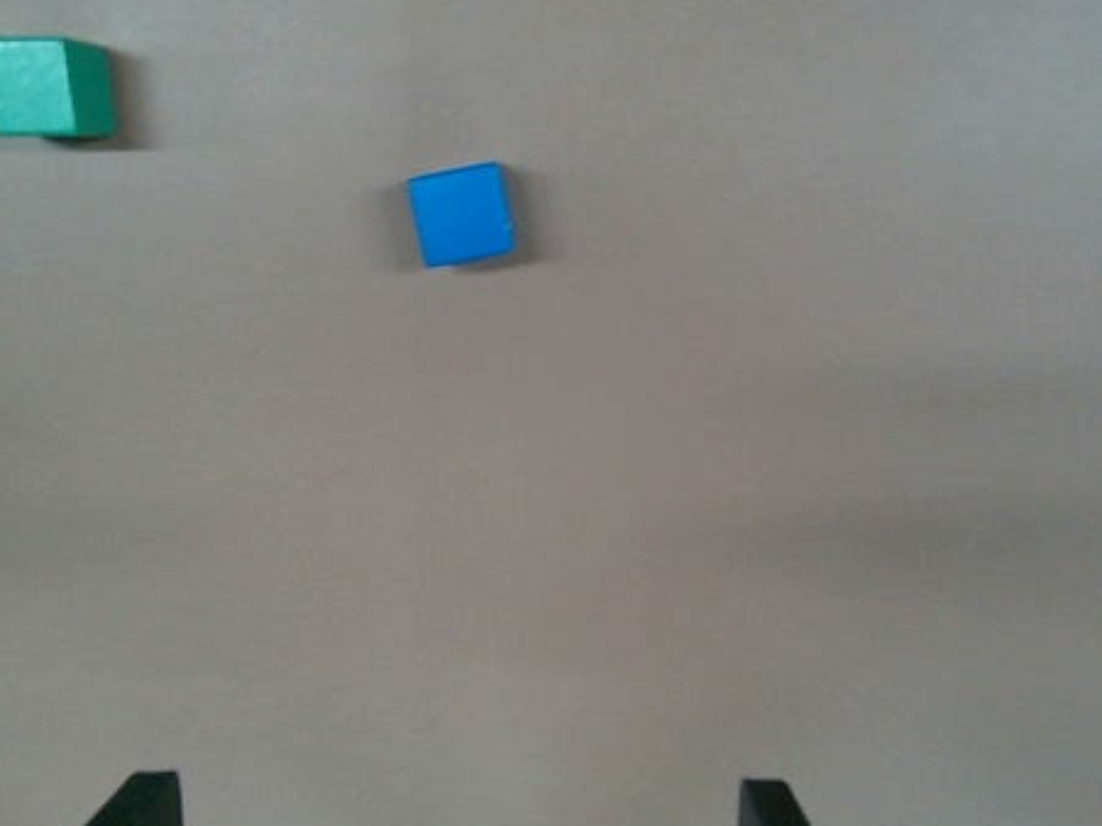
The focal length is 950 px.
sensor-to-green cube near (47, 86) distance = 0.498 m
width (the blue cube near (460, 216)) = 0.058 m
lens-to-blue cube near (460, 216) distance = 0.519 m
